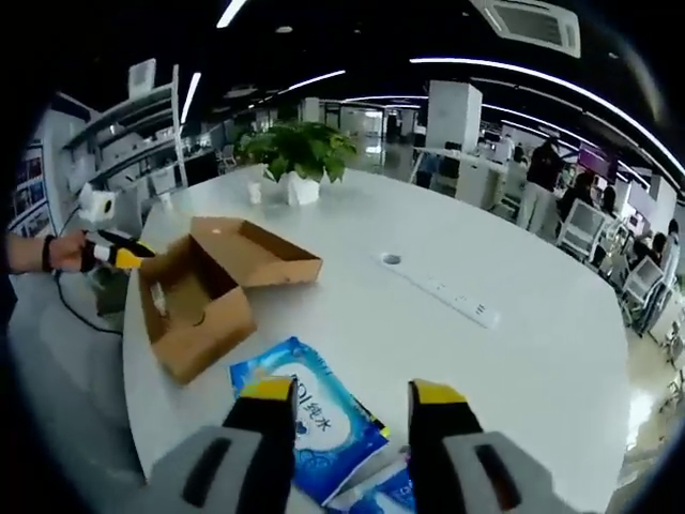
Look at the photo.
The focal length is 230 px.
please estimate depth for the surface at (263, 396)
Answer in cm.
8.6cm
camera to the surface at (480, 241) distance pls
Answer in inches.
22.6in
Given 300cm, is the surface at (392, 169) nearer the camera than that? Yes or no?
no
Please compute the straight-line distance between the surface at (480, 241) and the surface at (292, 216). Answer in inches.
22.4in
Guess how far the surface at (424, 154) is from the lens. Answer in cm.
362.2cm
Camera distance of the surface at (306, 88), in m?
4.541m
